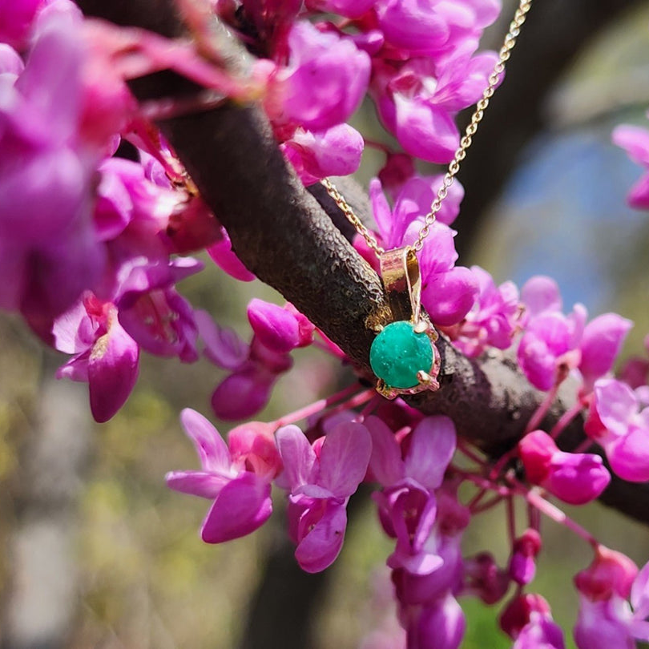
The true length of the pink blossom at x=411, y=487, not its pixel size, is 13mm.
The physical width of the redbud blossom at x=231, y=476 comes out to 10mm.
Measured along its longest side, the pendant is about 12mm.
